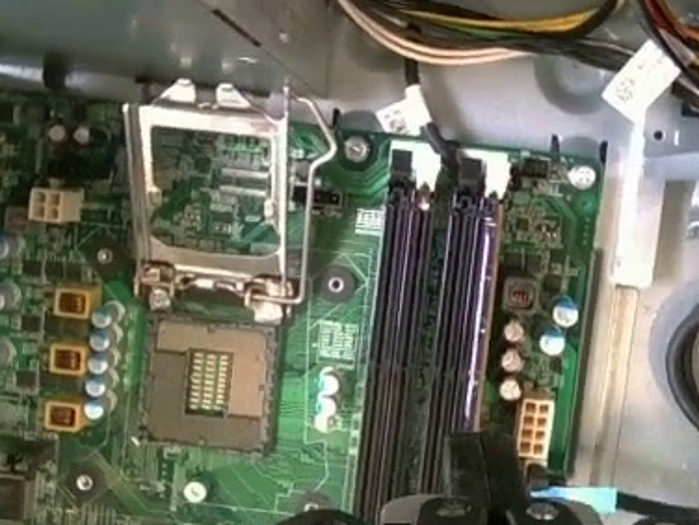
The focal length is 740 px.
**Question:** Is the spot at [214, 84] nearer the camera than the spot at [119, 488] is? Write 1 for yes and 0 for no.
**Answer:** 1

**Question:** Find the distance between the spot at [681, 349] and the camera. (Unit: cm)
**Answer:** 23.5 cm.

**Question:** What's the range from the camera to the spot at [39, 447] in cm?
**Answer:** 25.2 cm.

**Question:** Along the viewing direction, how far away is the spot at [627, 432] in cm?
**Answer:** 24.5 cm.

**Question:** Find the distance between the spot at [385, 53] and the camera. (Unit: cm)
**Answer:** 23.7 cm.

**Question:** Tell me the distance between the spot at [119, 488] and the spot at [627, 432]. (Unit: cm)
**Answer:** 17.1 cm.

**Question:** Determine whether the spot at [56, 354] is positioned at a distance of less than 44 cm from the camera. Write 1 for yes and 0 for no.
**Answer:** 1

